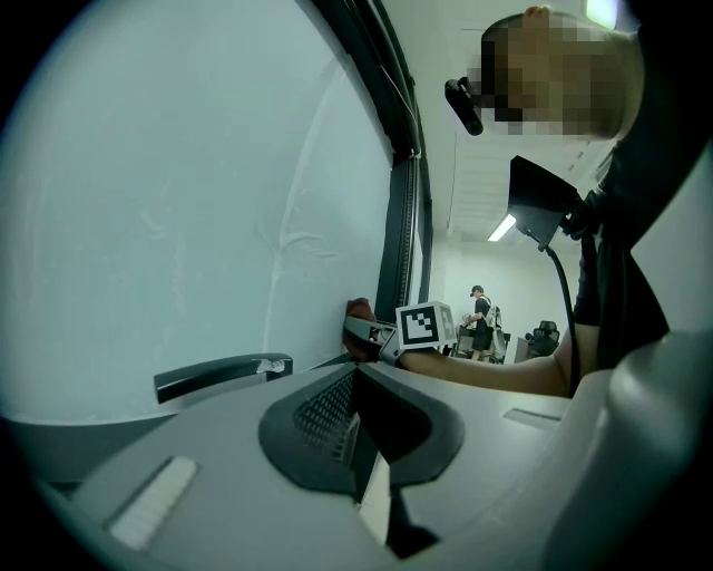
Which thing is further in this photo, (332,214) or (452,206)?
(452,206)

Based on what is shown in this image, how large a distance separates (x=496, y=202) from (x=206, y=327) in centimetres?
328.5

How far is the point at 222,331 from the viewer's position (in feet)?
0.441

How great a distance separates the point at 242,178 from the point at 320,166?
144 millimetres

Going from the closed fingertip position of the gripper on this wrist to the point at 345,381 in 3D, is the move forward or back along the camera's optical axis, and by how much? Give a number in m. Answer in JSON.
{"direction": "back", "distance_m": 0.019}

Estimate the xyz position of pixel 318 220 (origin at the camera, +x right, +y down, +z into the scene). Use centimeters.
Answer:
(-6.4, -10.0, 25.3)

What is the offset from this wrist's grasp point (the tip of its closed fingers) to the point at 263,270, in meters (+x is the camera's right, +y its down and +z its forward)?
(-0.116, -0.068, 0.066)

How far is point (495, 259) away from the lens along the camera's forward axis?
10.345ft

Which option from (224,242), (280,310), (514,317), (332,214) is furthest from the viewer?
(514,317)

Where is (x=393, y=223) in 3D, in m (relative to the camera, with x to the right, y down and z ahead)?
(0.122, -0.207, 0.557)

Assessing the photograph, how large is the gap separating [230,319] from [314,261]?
14.8cm

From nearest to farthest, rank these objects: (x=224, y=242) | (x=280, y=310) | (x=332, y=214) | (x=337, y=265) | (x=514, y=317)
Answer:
(x=224, y=242) → (x=280, y=310) → (x=332, y=214) → (x=337, y=265) → (x=514, y=317)

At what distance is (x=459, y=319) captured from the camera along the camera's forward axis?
315.7cm

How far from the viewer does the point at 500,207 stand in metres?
2.142

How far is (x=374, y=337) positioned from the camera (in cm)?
28.5

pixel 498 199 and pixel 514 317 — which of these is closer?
pixel 498 199

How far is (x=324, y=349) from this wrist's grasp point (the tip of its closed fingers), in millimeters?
217

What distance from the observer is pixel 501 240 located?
3.015 metres

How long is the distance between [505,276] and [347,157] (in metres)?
4.252

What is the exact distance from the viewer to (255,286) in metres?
0.168

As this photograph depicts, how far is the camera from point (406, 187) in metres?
0.558

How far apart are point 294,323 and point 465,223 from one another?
12.183 feet

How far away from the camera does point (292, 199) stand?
0.200 meters

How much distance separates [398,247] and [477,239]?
3.887m

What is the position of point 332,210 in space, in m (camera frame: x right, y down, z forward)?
(-0.046, -0.131, 0.285)

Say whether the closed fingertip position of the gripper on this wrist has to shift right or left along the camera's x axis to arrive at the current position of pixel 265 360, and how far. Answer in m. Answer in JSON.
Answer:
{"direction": "left", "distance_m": 0.093}

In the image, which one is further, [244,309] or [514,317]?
[514,317]
